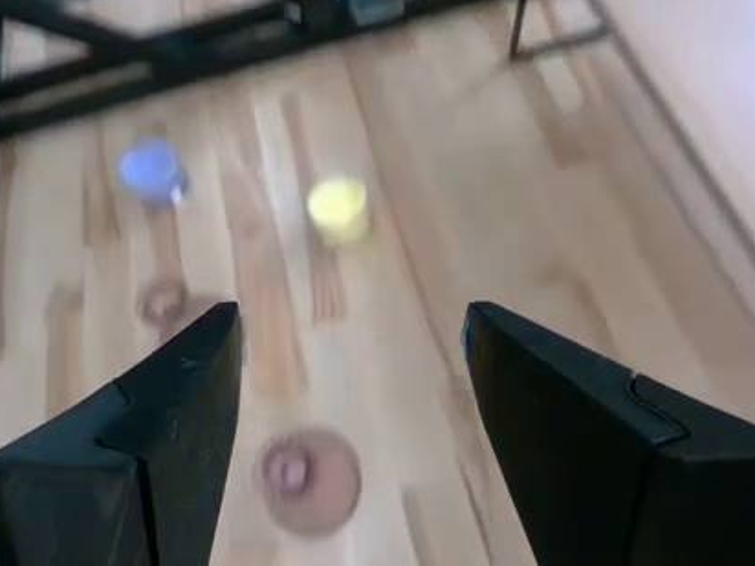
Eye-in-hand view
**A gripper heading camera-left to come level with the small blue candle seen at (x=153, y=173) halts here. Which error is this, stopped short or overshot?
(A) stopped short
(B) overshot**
(A)

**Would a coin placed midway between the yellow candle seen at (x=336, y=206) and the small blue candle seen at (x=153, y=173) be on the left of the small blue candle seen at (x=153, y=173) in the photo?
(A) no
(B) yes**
(A)

